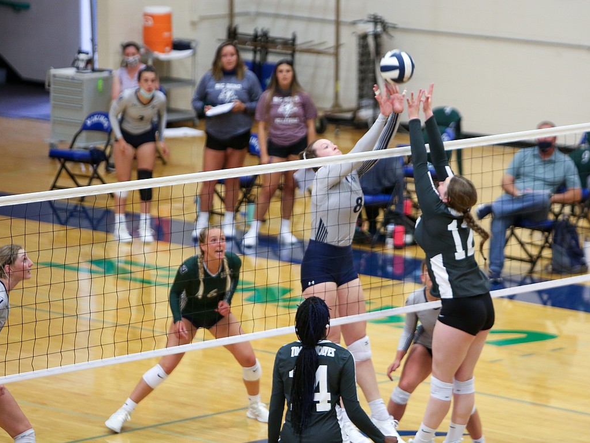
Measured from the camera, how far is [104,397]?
12621 mm

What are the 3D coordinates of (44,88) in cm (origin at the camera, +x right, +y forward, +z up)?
(-499, 3535, 266)

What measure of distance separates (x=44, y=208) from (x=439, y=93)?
33.3ft

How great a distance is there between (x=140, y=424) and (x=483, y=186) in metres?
12.9

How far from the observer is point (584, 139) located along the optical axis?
2124cm

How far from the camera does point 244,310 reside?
1580 cm

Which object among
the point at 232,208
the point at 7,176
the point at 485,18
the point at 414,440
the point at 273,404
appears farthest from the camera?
the point at 485,18

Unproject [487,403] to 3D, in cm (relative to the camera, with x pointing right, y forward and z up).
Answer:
(137, 1258, -130)

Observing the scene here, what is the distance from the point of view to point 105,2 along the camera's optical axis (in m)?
28.1

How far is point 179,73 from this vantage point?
104 feet

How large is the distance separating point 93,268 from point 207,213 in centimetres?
268

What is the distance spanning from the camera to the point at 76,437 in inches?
449

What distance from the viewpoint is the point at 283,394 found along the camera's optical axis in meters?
8.35

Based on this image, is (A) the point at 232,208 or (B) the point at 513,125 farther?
(B) the point at 513,125

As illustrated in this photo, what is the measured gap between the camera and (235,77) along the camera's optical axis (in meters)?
19.7

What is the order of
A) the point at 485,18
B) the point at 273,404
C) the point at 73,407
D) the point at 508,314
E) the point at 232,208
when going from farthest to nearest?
the point at 485,18, the point at 232,208, the point at 508,314, the point at 73,407, the point at 273,404

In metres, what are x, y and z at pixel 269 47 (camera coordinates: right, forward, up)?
(-0.45, 31.10, 3.05)

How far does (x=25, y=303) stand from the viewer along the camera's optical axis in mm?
15833

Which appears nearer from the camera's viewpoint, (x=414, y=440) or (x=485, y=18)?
(x=414, y=440)

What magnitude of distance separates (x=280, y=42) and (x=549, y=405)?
65.3ft

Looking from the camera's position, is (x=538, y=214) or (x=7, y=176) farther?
(x=7, y=176)

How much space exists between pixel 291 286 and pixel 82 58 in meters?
10.3

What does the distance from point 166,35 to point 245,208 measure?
29.0 ft
